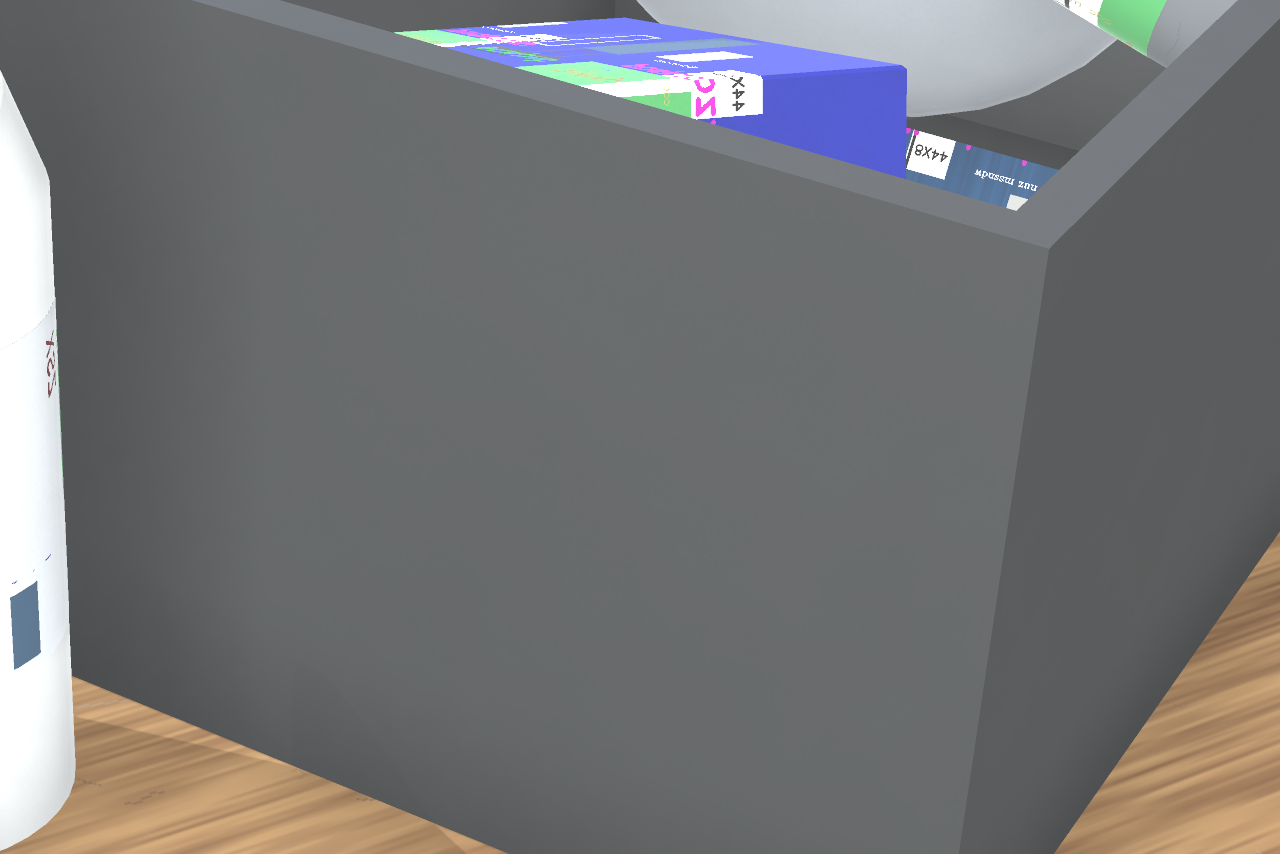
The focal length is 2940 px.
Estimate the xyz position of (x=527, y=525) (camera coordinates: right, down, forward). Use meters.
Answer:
(-0.022, 0.019, 0.568)

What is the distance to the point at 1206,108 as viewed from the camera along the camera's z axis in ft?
1.801

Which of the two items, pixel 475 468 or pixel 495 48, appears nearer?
pixel 475 468

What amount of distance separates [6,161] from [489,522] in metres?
0.115

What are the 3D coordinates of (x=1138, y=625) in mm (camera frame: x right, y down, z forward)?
(106, 42, 627)

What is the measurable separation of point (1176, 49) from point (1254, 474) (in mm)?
103

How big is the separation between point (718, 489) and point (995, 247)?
7.9 centimetres

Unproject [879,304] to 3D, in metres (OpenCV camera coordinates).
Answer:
(0.041, -0.021, 0.506)

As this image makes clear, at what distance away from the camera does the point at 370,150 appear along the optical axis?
1.795 ft

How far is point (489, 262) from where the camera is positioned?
54.5 cm

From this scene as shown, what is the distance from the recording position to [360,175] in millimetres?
551

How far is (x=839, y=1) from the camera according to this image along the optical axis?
72.8cm

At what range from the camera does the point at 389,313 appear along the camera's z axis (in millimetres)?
562

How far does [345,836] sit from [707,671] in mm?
97

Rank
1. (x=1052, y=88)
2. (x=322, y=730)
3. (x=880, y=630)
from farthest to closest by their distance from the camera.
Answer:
(x=1052, y=88) → (x=322, y=730) → (x=880, y=630)

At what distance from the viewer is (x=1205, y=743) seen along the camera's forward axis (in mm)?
658

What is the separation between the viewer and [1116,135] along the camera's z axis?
52.6cm

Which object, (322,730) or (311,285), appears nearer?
(311,285)

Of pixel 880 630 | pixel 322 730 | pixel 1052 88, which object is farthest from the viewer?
pixel 1052 88

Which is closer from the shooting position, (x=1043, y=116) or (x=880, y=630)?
(x=880, y=630)

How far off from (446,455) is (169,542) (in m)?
0.081

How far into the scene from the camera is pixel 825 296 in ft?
1.677

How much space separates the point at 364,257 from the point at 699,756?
116mm
